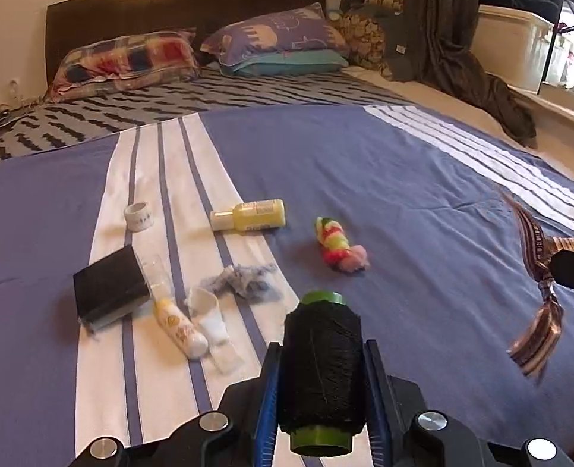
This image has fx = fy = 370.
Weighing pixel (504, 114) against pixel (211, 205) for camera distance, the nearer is pixel (211, 205).
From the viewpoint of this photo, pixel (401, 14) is 1421 mm away.
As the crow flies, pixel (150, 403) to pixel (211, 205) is 283 mm.
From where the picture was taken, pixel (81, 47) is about 1343 mm away.
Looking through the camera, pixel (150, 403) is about 225 mm away.
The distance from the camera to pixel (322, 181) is 528 mm.
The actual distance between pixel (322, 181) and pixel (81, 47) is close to 1528 mm.
